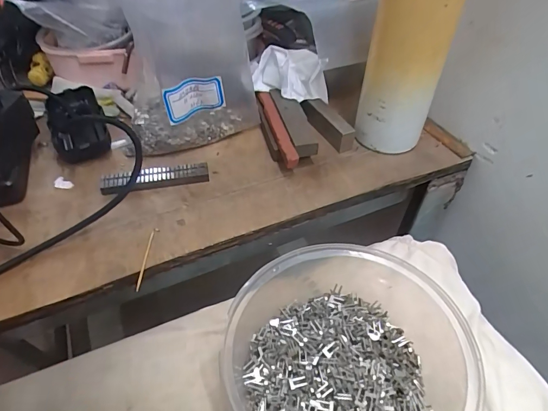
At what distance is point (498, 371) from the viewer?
28.2cm

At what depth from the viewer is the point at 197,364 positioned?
275 mm

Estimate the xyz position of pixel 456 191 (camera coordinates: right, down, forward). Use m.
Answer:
(0.203, -0.015, 0.429)

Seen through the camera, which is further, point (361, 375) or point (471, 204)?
point (471, 204)

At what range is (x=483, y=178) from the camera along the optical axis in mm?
410

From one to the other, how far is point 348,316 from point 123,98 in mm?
348

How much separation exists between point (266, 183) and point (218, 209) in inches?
2.16

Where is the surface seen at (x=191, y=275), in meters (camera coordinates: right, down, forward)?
(-0.079, 0.067, 0.367)

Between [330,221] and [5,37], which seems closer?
[330,221]

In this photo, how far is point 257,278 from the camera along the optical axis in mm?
245

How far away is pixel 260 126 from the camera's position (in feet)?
1.379

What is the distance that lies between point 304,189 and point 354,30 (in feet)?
0.580

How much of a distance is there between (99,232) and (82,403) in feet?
0.427

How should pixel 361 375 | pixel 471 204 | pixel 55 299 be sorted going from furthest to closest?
pixel 471 204, pixel 55 299, pixel 361 375

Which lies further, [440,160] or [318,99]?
[318,99]

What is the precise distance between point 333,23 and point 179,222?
24.1 centimetres

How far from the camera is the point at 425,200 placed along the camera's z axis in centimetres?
41.4

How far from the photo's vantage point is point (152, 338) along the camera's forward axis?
29.6 cm

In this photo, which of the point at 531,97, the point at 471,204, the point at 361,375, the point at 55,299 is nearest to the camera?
the point at 361,375

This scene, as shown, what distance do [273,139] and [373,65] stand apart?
116 millimetres

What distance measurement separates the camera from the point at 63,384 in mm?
270

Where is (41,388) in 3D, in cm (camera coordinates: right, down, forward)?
(-16.2, 12.8, 26.9)

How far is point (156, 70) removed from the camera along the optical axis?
406 mm
